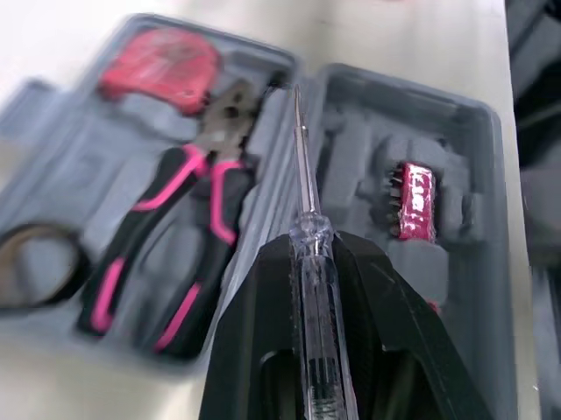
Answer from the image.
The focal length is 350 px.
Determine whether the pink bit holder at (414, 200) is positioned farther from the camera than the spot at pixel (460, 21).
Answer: no
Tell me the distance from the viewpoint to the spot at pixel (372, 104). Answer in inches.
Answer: Its depth is about 9 in.
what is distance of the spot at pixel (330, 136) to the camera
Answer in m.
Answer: About 0.20 m from the camera.
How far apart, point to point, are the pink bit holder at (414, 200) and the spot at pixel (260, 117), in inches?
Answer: I get 4 in.
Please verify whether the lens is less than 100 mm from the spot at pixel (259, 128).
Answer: no
